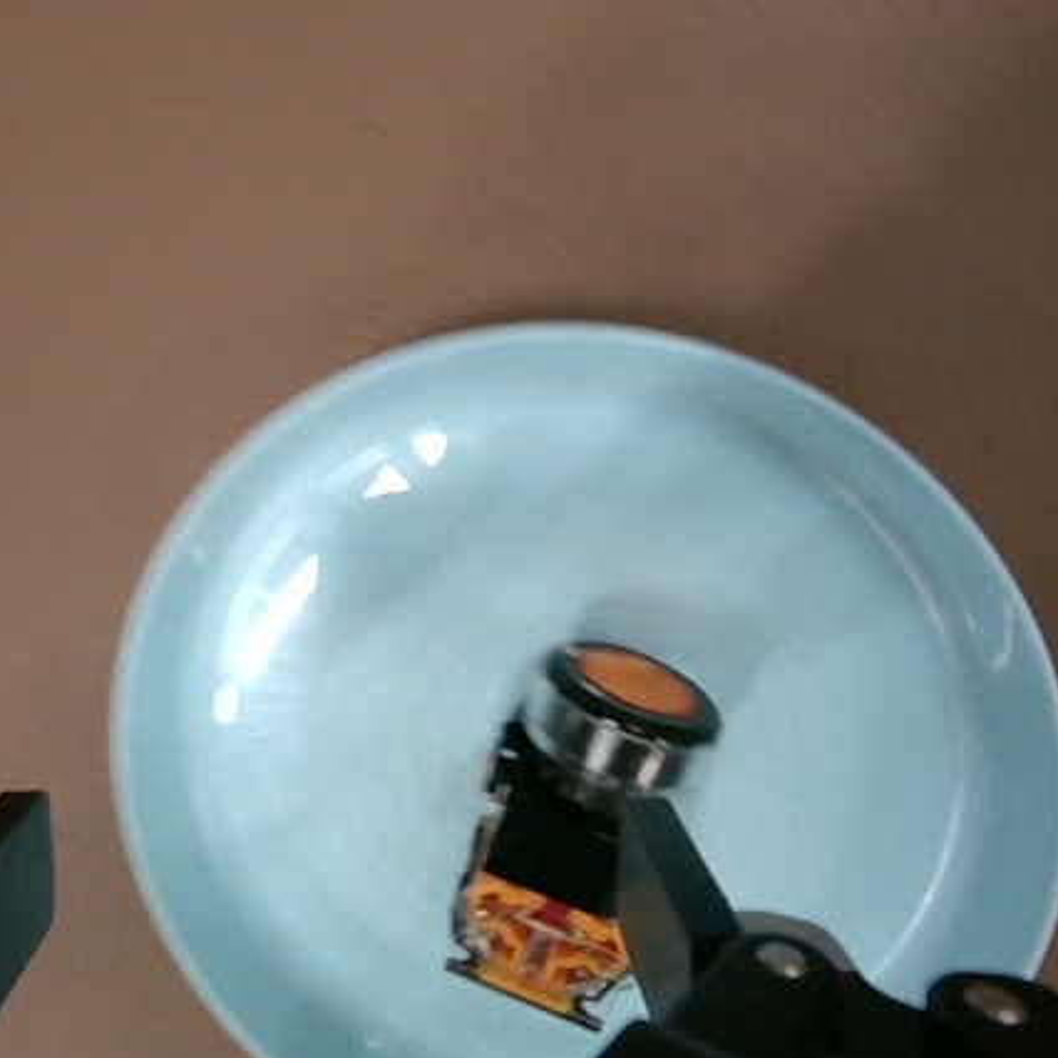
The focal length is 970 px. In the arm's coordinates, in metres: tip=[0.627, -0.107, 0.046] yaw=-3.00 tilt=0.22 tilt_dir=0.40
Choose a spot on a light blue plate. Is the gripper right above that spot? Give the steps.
Light blue plate: at (336, 624)
Going straight down, the gripper lands at: (389, 745)
Error right in the picture: about -0.010 m
Error up in the picture: about 0.027 m
Picture right, in the arm's axes = (cos(yaw), sin(yaw)) = (cos(-3.00), sin(-3.00)) = (-0.990, -0.141)
Picture up, in the arm's axes = (-sin(yaw), cos(yaw)) = (0.141, -0.990)
Move = error right * picture right + error up * picture up = -0.010 * (-0.990, -0.141) + 0.027 * (0.141, -0.990) = (0.014, -0.025) m
Target = tip + move = (0.627, -0.107) + (0.014, -0.025) = (0.641, -0.132) m
Distance to move = sqrt(0.014^2 + (-0.025)^2) = 0.029 m
Lined up (within 0.02 m)? 0.029 >= 0.02, so no
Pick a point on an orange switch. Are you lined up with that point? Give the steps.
Orange switch: at (582, 823)
Going straight down, the gripper lands at: (389, 745)
Error right in the picture: about 0.041 m
Error up in the picture: about -0.006 m
Picture right, in the arm's axes = (cos(yaw), sin(yaw)) = (cos(-3.00), sin(-3.00)) = (-0.990, -0.141)
Picture up, in the arm's axes = (-sin(yaw), cos(yaw)) = (0.141, -0.990)
Move = error right * picture right + error up * picture up = 0.041 * (-0.990, -0.141) + (-0.006) * (0.141, -0.990) = (-0.041, 0.000) m
Target = tip + move = (0.627, -0.107) + (-0.041, 0.000) = (0.586, -0.107) m
Distance to move = sqrt((-0.041)^2 + 0.000^2) = 0.041 m
Lined up (within 0.02 m)? 0.041 >= 0.02, so no
